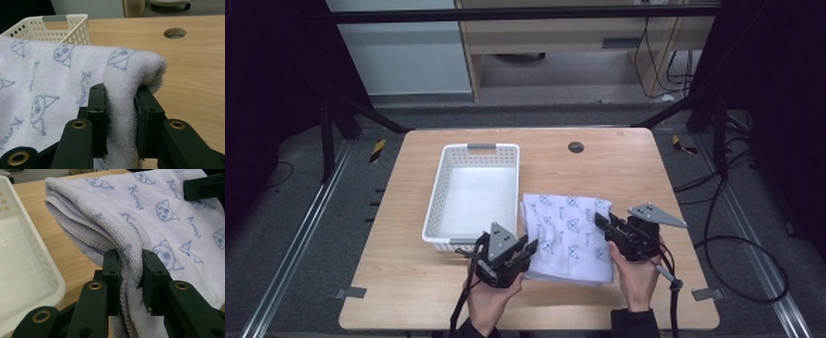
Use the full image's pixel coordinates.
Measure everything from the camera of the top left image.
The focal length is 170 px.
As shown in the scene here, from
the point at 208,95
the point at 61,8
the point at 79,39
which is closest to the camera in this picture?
the point at 208,95

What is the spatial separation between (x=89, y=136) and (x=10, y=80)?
109mm

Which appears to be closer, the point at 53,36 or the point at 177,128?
the point at 177,128

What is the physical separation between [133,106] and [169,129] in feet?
0.076

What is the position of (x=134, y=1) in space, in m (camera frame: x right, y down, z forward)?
(0.204, -0.763, 1.591)

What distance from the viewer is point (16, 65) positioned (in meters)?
0.146

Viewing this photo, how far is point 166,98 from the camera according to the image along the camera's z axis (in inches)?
10.68

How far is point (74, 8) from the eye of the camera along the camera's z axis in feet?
5.051

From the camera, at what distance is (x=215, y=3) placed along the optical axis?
1.688 meters

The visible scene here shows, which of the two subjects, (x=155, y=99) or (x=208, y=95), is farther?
(x=208, y=95)

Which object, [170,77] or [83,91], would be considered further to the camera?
[170,77]

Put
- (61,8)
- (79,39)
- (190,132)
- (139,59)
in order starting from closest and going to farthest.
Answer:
(190,132), (139,59), (79,39), (61,8)

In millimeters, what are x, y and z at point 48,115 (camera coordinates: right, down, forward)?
(-37, 18, 96)

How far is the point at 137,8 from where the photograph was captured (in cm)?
167.3

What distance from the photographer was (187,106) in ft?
0.831

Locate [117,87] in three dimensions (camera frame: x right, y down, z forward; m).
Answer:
(0.002, 0.001, 0.086)

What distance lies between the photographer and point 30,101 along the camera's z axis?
11.4 centimetres

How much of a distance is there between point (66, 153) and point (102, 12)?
159.8cm

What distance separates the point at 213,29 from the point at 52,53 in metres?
0.377

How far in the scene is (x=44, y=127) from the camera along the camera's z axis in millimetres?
94

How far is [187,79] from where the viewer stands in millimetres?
292

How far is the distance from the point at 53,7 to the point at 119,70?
1.577 metres

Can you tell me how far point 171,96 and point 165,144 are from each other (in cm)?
21.5
